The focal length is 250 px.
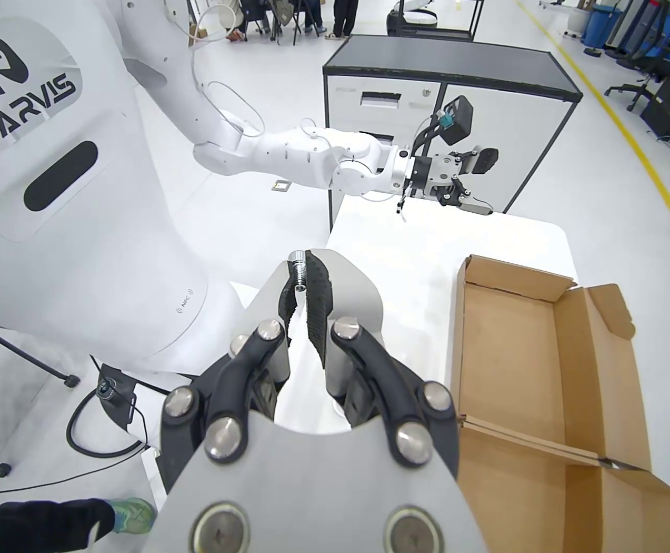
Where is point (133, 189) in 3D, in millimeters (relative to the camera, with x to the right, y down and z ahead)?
(-217, -93, 253)

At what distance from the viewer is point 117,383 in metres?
0.765

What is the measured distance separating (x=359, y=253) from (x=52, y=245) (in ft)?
1.704

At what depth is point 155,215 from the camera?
0.976ft

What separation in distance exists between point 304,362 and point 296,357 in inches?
0.75

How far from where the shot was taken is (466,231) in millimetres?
658

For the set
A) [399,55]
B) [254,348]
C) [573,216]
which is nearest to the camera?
[254,348]

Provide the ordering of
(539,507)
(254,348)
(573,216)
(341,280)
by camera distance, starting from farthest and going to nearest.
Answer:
(573,216) → (539,507) → (341,280) → (254,348)

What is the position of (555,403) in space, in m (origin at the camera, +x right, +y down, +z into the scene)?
(0.389, 0.226, 0.445)

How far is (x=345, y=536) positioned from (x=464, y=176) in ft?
3.569

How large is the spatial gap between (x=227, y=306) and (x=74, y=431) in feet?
3.778

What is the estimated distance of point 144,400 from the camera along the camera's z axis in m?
0.726

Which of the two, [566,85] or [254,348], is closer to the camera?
[254,348]

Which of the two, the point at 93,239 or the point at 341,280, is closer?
the point at 341,280

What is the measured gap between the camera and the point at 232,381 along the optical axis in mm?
71

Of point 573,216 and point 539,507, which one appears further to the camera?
point 573,216

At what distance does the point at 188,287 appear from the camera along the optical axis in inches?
14.72

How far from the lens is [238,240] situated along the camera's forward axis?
150.3 centimetres

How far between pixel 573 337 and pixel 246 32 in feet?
18.146

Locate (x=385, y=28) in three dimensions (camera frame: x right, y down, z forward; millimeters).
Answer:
(722, -3587, 3380)

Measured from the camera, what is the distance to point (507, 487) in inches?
15.20

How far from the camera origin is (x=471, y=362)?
1.590 feet

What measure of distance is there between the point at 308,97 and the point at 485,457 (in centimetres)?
298.1
